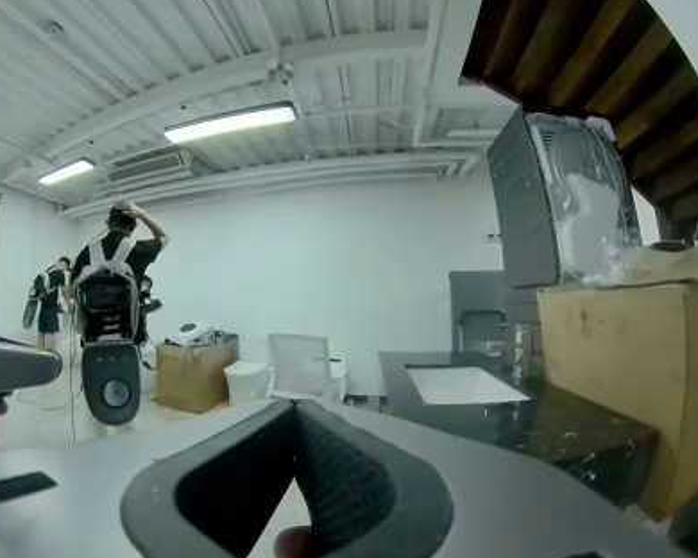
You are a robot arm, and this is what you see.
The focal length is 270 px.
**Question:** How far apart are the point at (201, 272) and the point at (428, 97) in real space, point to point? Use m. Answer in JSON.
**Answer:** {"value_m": 3.20}

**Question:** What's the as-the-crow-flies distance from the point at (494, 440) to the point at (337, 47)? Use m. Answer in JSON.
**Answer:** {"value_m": 2.18}

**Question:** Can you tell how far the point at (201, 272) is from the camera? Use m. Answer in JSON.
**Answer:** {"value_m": 3.21}

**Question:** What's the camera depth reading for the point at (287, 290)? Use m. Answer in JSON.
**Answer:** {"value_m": 3.12}

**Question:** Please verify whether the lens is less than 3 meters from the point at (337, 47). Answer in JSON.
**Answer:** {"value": true}

